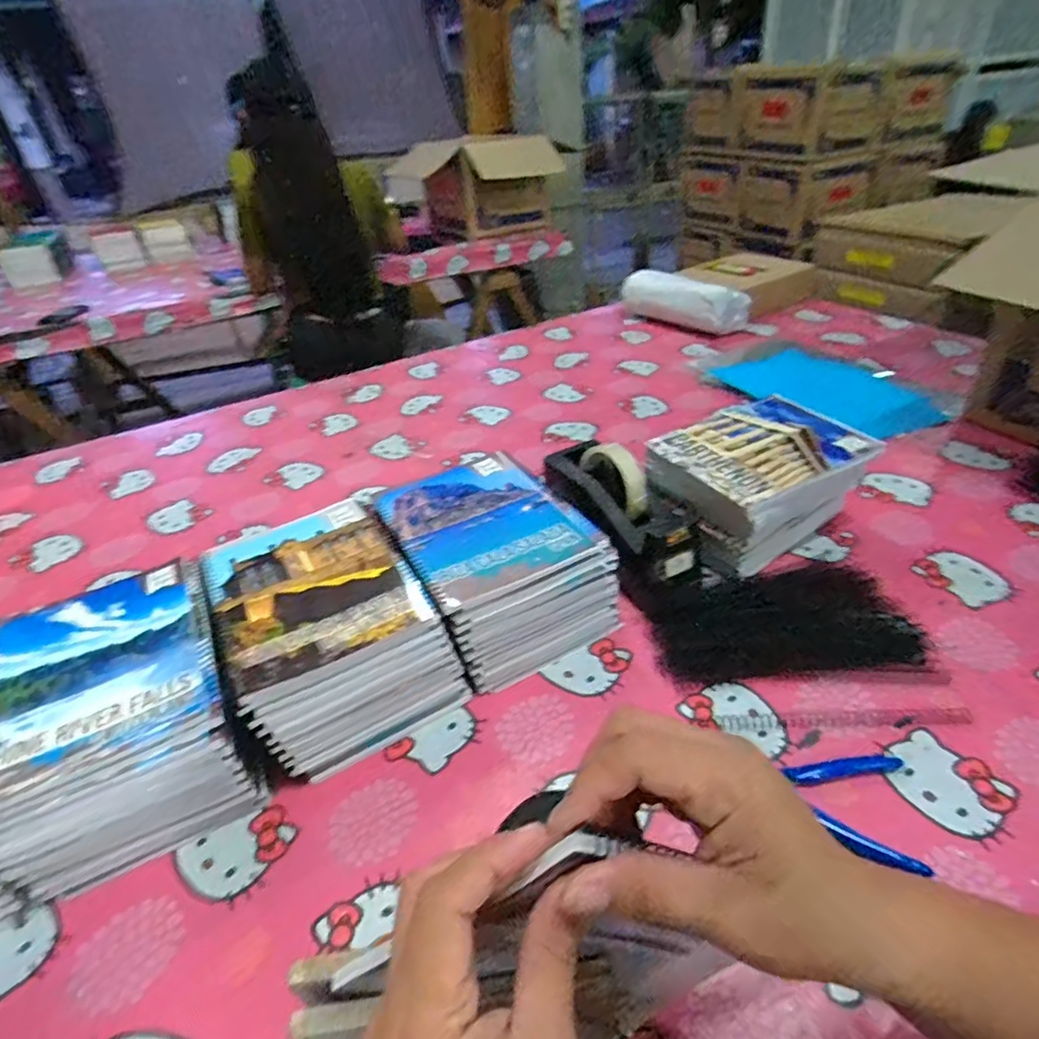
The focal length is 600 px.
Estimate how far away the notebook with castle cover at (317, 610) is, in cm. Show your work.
Edge pixels: (219, 646), (410, 570)
True size ≈ 17.5 cm
Size in pixels = sqrt((410 - 219)^2 + (646 - 570)^2) = 206 px
Depth = focal length * true size / size in pixels = 600 * 17.5 / 206 = 51.0 cm
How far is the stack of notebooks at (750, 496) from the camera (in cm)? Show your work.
Edge pixels: (715, 570), (882, 442)
True size ≈ 23.2 cm
Size in pixels = sqrt((882 - 715)^2 + (570 - 442)^2) = 210 px
Depth = focal length * true size / size in pixels = 600 * 23.2 / 210 = 66.3 cm
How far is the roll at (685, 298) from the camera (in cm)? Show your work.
Edge pixels: (622, 285), (749, 319)
True size ≈ 28.0 cm
Size in pixels = sqrt((749 - 622)^2 + (319 - 285)^2) = 131 px
Depth = focal length * true size / size in pixels = 600 * 28.0 / 131 = 128.2 cm
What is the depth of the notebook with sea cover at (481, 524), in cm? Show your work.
Edge pixels: (374, 501), (615, 568)
True size ≈ 23.8 cm
Size in pixels = sqrt((615 - 374)^2 + (568 - 501)^2) = 250 px
Depth = focal length * true size / size in pixels = 600 * 23.8 / 250 = 57.1 cm
